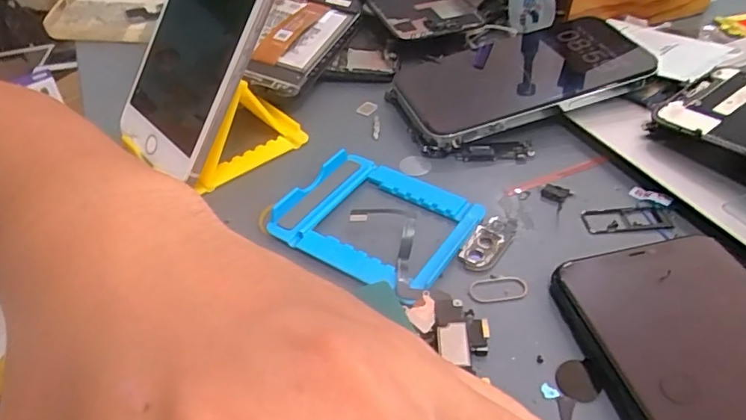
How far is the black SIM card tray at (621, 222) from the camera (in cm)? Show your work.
Edge pixels: (583, 223), (669, 217)
Real span ≈ 4.1 cm
Apparent span = √((669 - 583)² + (223 - 217)²) = 86 px
Focal length ≈ 550 px
Depth = focal length · real span / apparent span = 550 · 4.1 / 86 = 26.2 cm
